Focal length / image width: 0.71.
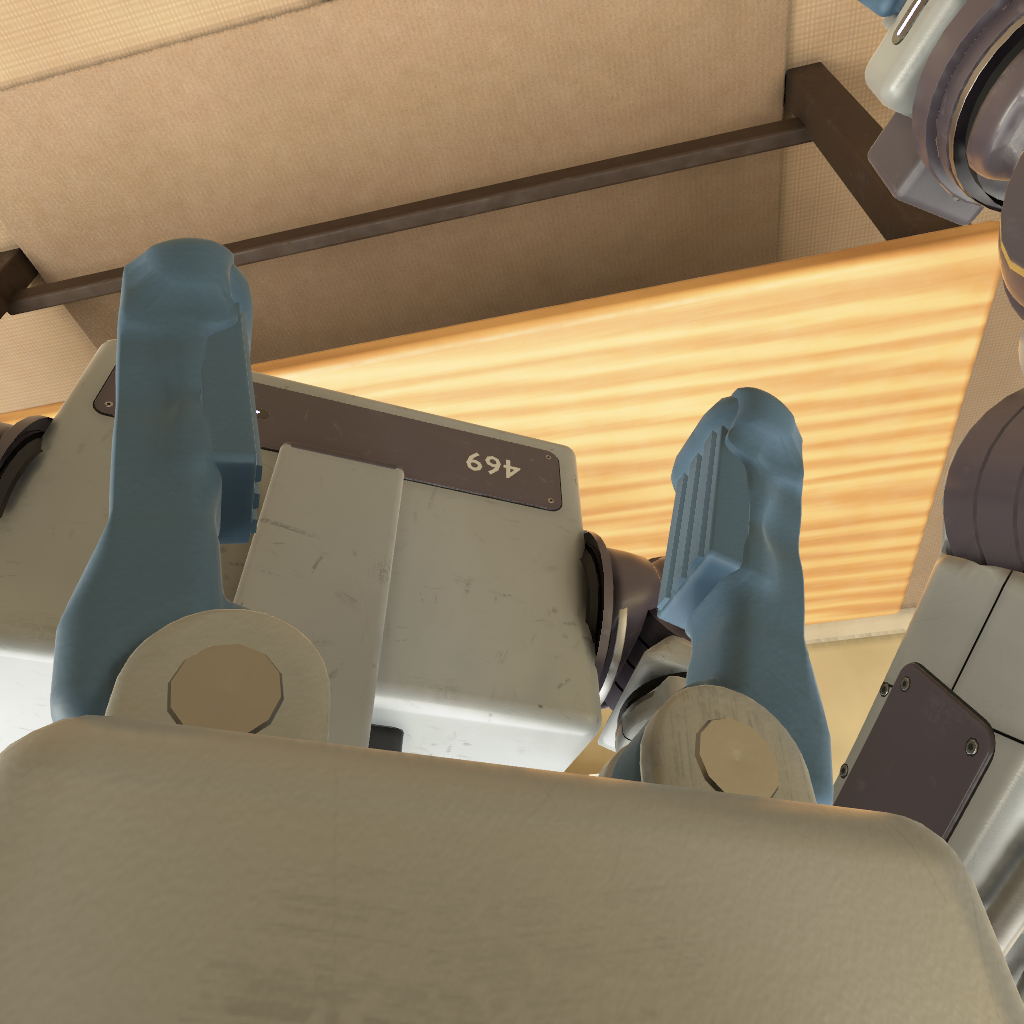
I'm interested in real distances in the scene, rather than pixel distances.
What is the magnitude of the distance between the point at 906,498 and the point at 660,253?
2.773 feet

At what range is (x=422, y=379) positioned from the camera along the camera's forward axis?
113.1cm

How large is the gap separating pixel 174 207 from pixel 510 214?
0.783 m

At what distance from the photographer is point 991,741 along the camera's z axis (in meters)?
0.161

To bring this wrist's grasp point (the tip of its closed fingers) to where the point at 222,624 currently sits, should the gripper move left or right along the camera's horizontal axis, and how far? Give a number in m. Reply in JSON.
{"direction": "left", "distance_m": 0.022}

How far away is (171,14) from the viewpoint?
4.736ft

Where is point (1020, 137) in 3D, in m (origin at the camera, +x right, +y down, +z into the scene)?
(0.130, -0.096, 0.188)

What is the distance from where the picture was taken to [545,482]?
17.92 inches

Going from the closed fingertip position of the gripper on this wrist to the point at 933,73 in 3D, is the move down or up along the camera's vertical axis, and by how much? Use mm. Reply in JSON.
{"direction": "up", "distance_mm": 104}

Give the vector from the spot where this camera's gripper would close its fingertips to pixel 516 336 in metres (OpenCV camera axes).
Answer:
(0.011, -0.235, 0.955)

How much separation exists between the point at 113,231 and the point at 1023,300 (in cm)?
200.1

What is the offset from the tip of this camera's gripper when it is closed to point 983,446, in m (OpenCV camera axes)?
(0.124, 0.006, 0.065)

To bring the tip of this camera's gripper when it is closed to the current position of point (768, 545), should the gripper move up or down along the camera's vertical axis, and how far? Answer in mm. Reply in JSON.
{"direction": "down", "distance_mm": 28}

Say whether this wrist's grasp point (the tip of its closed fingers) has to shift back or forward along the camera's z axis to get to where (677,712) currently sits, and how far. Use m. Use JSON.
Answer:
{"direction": "back", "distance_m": 0.044}

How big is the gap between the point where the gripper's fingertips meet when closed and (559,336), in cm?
98.7

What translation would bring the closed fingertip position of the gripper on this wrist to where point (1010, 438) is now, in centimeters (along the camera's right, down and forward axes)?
(12.5, 0.5, 5.7)

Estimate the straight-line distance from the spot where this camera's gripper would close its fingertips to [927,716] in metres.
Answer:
0.145

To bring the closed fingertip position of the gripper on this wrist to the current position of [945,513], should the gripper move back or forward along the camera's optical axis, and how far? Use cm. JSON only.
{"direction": "forward", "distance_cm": 7.5}

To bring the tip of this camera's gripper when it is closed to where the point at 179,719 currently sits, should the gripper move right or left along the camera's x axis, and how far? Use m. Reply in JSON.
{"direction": "left", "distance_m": 0.023}

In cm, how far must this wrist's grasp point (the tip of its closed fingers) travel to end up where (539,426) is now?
108.9
